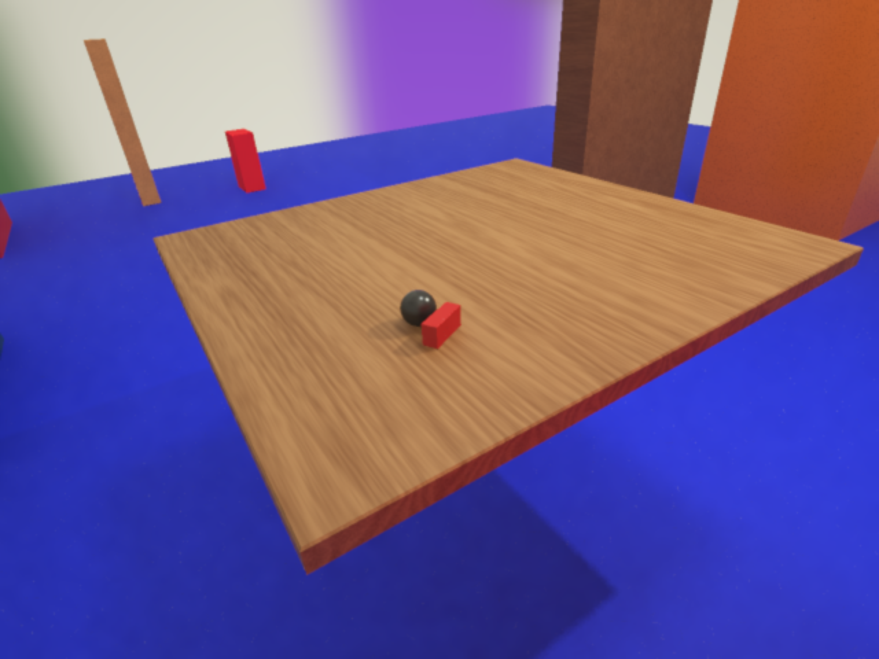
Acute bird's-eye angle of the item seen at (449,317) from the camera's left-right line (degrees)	61
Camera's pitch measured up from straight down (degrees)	58
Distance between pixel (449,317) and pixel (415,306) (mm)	41
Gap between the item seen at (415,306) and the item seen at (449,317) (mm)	6
